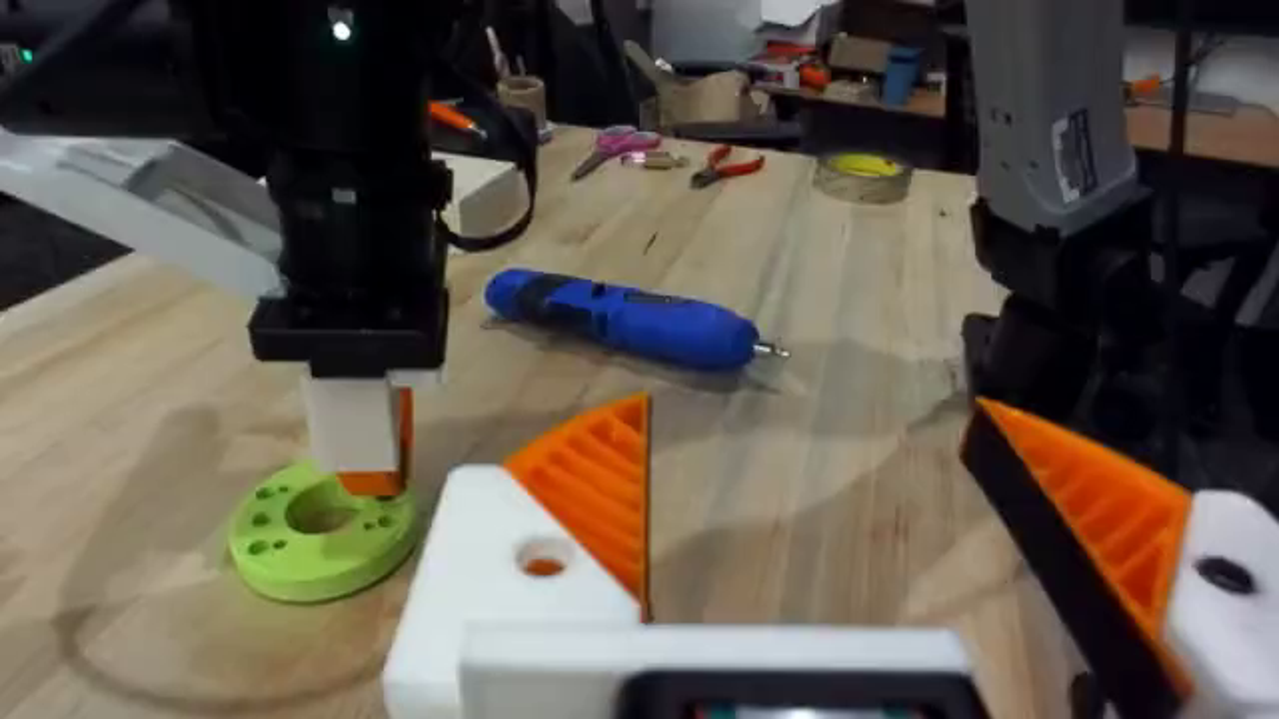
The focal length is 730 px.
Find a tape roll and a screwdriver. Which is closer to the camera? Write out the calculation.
Tape roll: pixel (864, 178), depth ≈ 79.2 cm
Screwdriver: pixel (682, 330), depth ≈ 48.6 cm
Compare the depths: 48.6 < 79.2
Closer to the camera: screwdriver
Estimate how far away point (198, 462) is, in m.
0.415
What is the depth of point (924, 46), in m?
1.855
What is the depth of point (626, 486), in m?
0.162
